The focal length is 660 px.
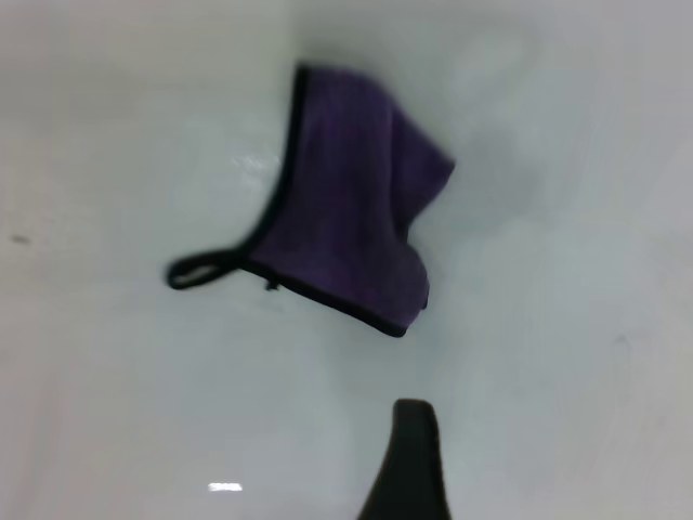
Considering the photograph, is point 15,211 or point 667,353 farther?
point 667,353

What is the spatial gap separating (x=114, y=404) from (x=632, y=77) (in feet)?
1.227

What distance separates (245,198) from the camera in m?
0.392

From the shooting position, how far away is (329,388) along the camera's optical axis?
428mm

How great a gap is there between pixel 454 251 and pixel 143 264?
19.1 centimetres

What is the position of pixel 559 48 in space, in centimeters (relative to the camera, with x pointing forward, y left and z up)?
(38.6, -12.7, 12.6)

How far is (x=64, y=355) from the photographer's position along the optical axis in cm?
40.7

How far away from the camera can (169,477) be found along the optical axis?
432 mm

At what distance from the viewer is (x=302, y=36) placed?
1.215 ft

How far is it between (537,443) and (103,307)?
29.8 cm

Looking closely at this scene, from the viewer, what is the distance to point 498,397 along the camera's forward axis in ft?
1.445

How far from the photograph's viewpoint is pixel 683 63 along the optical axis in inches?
15.54

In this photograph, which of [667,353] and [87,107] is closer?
[87,107]

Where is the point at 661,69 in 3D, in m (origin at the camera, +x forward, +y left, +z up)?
(0.395, -0.190, 0.116)

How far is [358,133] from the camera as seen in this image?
1.243 feet

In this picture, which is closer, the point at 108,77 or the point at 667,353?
the point at 108,77

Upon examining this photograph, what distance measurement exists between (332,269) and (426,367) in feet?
0.302

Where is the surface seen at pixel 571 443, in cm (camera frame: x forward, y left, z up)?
(45.3, -15.7, -12.2)

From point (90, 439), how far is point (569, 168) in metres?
0.344

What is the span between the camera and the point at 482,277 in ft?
1.375

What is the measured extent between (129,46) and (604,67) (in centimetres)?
27.2
